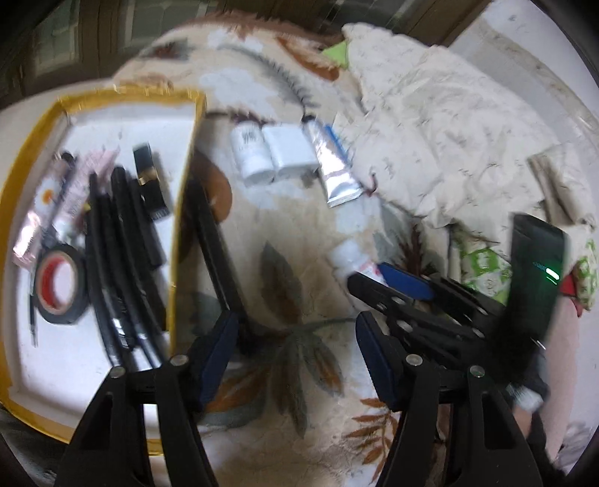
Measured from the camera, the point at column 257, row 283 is 7 inches away.
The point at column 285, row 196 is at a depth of 8 inches.
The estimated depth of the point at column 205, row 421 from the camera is 5 inches.
